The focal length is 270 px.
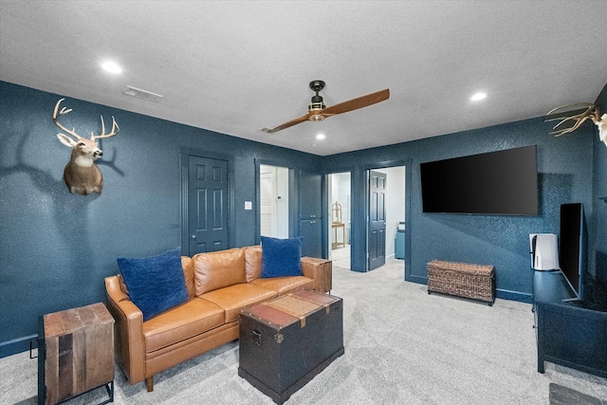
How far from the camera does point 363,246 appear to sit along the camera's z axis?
17.2ft

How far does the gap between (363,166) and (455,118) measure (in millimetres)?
1973

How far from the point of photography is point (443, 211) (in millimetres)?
3959

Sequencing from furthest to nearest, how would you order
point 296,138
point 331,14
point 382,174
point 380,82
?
point 382,174, point 296,138, point 380,82, point 331,14

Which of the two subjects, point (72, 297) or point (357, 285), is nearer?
point (72, 297)

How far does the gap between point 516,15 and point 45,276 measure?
13.7 feet

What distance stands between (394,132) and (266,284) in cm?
279

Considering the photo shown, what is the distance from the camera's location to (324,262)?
3512mm

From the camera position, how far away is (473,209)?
3635mm

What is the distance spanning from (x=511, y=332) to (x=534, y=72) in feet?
8.04

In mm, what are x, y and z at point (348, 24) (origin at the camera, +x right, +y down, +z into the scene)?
(271, -1072, 1615)

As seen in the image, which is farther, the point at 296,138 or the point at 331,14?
the point at 296,138

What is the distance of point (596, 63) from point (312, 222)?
435 centimetres

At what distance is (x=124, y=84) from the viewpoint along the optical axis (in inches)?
94.3

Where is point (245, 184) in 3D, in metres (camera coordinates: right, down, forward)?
(-0.93, -0.29, 4.28)

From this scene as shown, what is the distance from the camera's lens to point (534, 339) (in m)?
2.59

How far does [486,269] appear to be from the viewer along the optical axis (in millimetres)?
3539

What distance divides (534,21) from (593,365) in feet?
7.95

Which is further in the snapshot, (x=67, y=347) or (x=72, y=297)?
(x=72, y=297)

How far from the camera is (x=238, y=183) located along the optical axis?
165 inches

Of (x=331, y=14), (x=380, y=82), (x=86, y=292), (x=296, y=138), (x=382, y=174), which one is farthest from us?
(x=382, y=174)

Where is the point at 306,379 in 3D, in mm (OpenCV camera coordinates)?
(24, 1308, 1981)

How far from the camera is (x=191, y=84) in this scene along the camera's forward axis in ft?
7.93
